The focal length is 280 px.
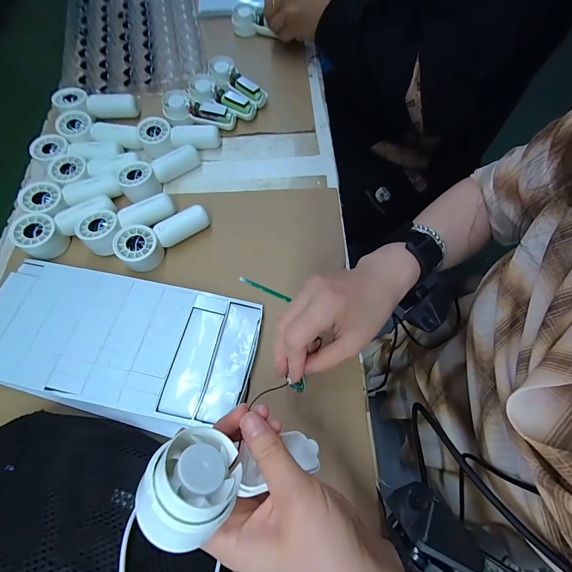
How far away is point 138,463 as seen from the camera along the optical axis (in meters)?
0.239

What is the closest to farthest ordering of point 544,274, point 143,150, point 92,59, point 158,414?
point 544,274 < point 158,414 < point 143,150 < point 92,59

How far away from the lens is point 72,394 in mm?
272

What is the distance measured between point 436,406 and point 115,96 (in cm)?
60.4

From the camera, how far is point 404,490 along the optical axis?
189 mm

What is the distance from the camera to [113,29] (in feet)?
1.678

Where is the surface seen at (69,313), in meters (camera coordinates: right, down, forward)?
(-0.235, 0.029, 0.307)

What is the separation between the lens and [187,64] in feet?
1.571

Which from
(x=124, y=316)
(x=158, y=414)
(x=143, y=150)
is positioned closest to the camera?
(x=158, y=414)

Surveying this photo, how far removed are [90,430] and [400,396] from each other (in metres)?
0.355

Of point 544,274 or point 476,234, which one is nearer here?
point 544,274

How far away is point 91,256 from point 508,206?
0.463 metres

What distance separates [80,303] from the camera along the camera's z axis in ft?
1.016

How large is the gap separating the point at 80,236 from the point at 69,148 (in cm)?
15.8

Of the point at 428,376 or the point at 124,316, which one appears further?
the point at 428,376

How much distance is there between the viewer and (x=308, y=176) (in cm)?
40.2

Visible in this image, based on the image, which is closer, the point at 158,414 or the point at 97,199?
the point at 158,414

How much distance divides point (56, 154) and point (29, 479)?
1.261ft

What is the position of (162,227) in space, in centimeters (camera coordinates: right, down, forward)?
(-14.4, -6.8, 32.9)

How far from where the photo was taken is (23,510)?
20.3cm

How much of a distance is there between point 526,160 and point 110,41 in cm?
66.3

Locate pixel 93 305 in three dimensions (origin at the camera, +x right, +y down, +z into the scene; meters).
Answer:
(-0.209, 0.022, 0.307)

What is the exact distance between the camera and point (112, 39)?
0.500 m
